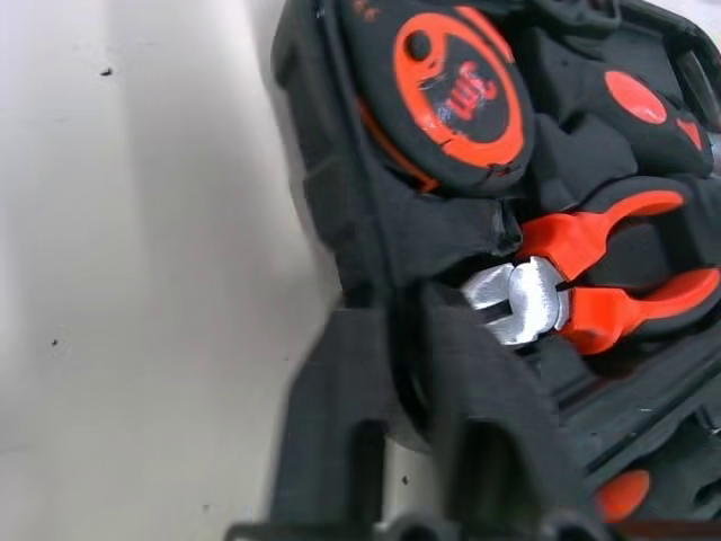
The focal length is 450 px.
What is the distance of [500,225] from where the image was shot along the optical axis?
0.120m

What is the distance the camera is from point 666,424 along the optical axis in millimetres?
125

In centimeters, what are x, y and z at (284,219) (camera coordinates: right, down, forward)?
(-1.9, -1.4, 11.6)

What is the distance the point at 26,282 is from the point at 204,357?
0.038 metres

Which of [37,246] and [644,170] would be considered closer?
[37,246]

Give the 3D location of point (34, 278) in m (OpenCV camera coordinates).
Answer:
(-0.065, 0.001, 0.089)

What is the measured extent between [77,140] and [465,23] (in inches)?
4.07

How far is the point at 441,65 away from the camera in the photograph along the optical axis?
11.2cm

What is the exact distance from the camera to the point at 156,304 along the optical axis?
0.321ft

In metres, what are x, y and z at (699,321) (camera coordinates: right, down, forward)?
(0.113, 0.016, 0.144)

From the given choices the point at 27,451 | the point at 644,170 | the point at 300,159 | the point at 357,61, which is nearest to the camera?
the point at 27,451

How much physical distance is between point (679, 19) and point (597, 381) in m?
0.184

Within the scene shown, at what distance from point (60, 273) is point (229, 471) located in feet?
0.180

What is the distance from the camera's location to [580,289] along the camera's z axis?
124 millimetres

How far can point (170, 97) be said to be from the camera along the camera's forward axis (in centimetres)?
11.1

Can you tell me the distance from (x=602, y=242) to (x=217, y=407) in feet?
0.379

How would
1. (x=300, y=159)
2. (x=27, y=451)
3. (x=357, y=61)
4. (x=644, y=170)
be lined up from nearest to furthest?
(x=27, y=451) < (x=357, y=61) < (x=300, y=159) < (x=644, y=170)

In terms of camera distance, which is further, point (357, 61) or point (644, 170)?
point (644, 170)

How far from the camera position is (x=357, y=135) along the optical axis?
99mm

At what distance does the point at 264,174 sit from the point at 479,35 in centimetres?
7.2

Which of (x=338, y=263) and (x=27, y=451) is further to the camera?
(x=338, y=263)

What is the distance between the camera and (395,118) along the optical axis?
0.104 m

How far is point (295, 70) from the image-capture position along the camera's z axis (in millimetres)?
110
